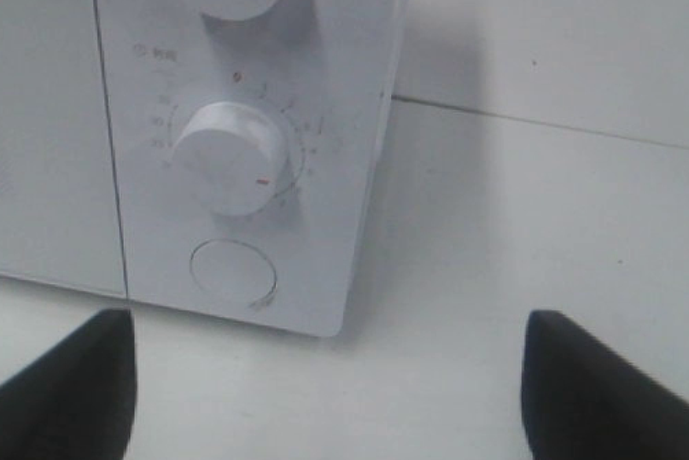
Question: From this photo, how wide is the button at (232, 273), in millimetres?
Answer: 34 mm.

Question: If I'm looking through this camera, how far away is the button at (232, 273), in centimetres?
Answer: 27.5 cm.

